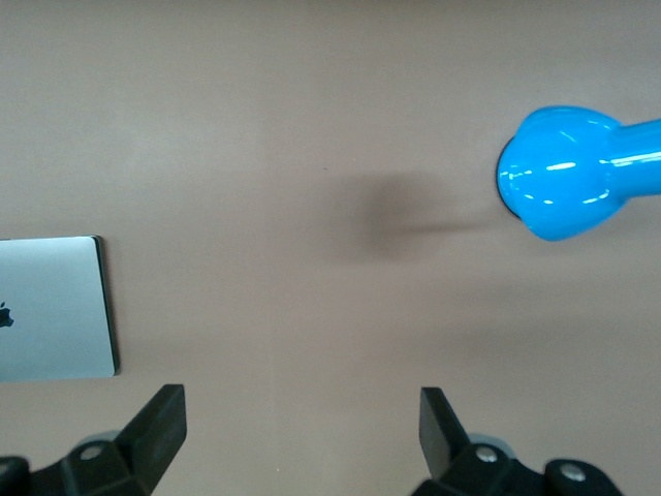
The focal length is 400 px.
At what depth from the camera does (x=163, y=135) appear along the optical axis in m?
0.555

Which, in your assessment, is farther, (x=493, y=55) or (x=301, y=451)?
(x=301, y=451)

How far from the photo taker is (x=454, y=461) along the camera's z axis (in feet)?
0.350

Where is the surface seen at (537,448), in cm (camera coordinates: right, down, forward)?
(31.7, 30.9, 61.4)

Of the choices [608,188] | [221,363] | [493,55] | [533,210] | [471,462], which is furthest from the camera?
[221,363]

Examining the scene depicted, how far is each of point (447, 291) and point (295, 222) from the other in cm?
24.2

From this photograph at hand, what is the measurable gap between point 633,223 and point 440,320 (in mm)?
310

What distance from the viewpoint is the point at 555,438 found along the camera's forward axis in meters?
0.612

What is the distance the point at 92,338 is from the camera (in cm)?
58.2

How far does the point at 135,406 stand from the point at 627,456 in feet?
2.500

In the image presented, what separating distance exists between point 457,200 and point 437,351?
22.4 centimetres

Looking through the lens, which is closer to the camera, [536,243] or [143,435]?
[143,435]

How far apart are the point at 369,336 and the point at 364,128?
0.978 feet

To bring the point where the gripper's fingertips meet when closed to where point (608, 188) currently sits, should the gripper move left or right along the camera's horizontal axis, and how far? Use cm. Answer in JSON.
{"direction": "right", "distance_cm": 22.0}

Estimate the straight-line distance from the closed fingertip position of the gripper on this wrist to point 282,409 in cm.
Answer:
48.2

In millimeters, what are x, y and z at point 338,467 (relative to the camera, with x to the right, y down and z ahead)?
(8, 339, 617)

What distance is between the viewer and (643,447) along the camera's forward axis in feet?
2.013

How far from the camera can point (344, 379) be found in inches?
23.60

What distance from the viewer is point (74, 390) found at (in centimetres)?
60.1

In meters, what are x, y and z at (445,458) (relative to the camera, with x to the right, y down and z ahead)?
(0.033, 0.061, 0.116)

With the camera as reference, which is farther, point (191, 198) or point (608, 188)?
point (191, 198)

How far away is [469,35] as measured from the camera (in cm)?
53.8

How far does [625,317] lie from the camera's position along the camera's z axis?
588mm

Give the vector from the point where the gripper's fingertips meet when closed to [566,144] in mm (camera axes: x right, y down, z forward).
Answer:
(194, -143, 148)

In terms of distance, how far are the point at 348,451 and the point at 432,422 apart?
548mm

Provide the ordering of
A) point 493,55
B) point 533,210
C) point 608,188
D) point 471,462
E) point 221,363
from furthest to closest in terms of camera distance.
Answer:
1. point 221,363
2. point 493,55
3. point 533,210
4. point 608,188
5. point 471,462

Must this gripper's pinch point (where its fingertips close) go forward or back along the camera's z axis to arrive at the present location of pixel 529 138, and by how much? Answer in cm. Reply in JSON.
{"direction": "forward", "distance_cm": 17.1}
